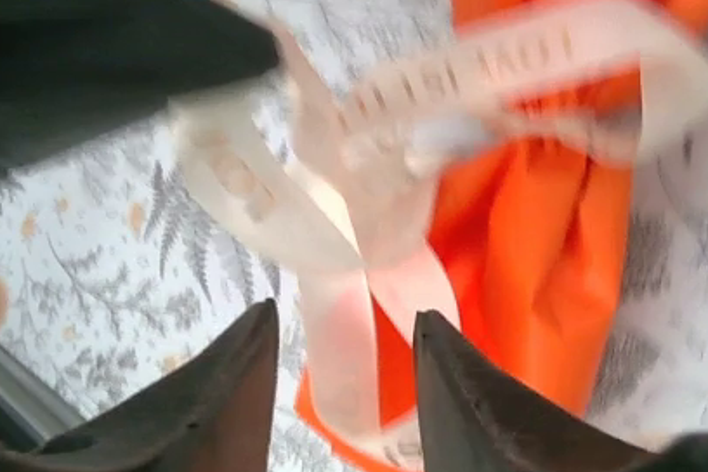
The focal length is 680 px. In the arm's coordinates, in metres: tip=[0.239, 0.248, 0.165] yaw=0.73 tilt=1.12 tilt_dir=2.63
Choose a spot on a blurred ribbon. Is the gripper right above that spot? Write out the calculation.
Blurred ribbon: pixel (365, 323)
Where the gripper would land: (508, 328)
Offset right in the image ≈ -0.039 m
Offset up in the image ≈ 0.001 m
Image right, in the arm's axes = (cos(yaw), sin(yaw)) = (cos(0.73), sin(0.73)) = (0.745, 0.667)
Image up, in the arm's axes = (-sin(yaw), cos(yaw)) = (-0.667, 0.745)
Move = offset right × image right + offset up × image up = -0.039 × (0.745, 0.667) + 0.001 × (-0.667, 0.745) = (-0.030, -0.025) m
Target = tip + move = (0.239, 0.248) + (-0.030, -0.025) = (0.209, 0.223) m
Distance to move = √((-0.030)² + (-0.025)²) = 0.039 m
Lined up (within 0.02 m)? 0.039 ≥ 0.02, so no
